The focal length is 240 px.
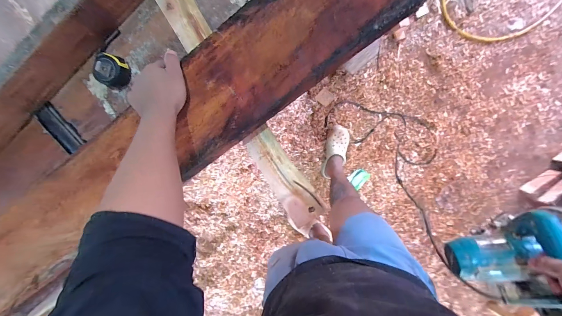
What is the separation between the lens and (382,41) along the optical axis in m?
1.15

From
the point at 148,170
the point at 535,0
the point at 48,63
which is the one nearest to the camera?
the point at 148,170

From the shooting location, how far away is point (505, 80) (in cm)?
114.5

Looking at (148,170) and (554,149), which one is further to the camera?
(554,149)

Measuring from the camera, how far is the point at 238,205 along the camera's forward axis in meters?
1.23

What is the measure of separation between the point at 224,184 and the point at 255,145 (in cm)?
63.0

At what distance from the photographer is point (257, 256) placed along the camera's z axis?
1287 mm

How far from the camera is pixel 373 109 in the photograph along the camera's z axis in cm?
119.5

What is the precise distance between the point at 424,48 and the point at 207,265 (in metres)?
1.58

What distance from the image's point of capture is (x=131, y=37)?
542 millimetres

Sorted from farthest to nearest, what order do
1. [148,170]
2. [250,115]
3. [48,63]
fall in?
[48,63]
[250,115]
[148,170]

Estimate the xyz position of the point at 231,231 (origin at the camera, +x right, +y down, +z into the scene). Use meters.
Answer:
(-0.262, 0.387, 1.261)

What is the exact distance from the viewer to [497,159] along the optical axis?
3.911 ft

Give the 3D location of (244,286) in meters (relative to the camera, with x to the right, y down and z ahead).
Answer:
(-0.203, 0.716, 1.340)

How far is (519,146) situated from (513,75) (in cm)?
34.2

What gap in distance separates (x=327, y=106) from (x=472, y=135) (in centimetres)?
73.1

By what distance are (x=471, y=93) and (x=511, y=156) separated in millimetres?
372

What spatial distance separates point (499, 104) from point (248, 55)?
134.9 cm

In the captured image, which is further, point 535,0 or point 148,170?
point 535,0

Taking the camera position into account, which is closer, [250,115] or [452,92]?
[250,115]

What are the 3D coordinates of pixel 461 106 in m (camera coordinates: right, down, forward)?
(0.884, -0.252, 1.175)

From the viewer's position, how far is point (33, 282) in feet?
1.66

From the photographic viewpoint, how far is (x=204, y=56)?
42.5 centimetres
